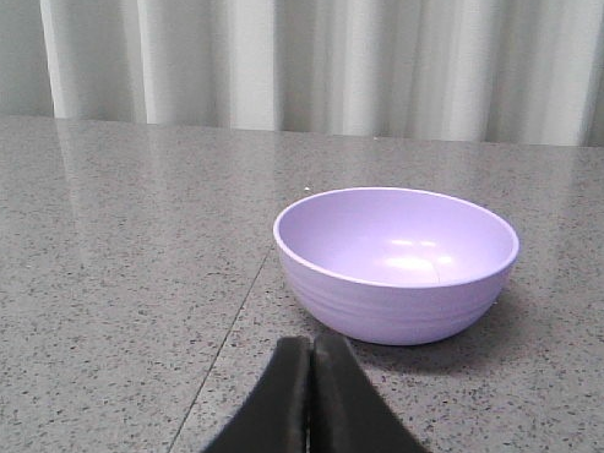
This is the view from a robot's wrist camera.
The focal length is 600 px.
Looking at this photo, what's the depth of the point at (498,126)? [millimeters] About 753 millimeters
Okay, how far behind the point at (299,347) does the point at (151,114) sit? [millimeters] About 680 millimeters
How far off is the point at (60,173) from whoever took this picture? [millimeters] About 601 millimeters
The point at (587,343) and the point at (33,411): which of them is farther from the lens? The point at (587,343)
